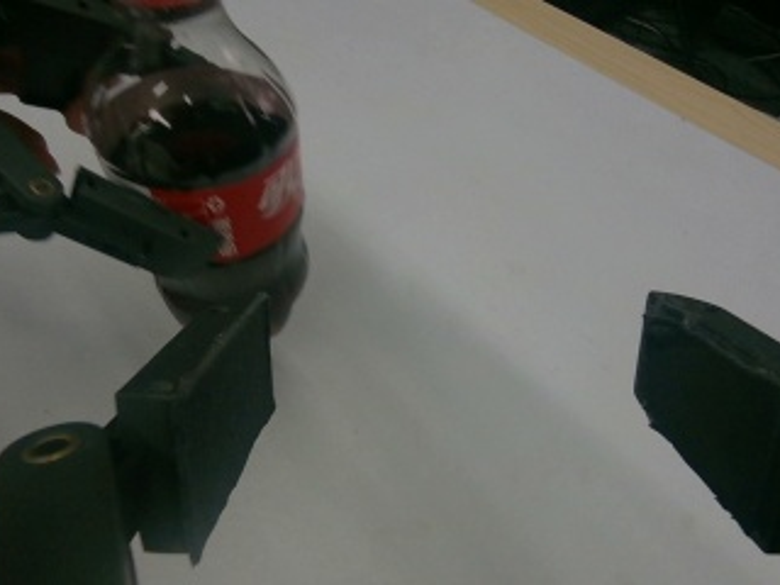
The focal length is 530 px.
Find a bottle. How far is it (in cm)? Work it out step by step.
Pixel: (193, 135)
Endpoints: (108, 172), (298, 160)
Span in pixels = √((298 − 108)² + (172 − 160)²) = 190 px
Physical span ≈ 5.5 cm
Depth = focal length × physical span / span in pixels = 530 × 5.5 / 190 = 15.3 cm
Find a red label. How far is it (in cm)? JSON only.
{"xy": [249, 208], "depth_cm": 16.4}
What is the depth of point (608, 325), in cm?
28.9
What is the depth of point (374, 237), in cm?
31.9
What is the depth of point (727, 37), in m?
1.657
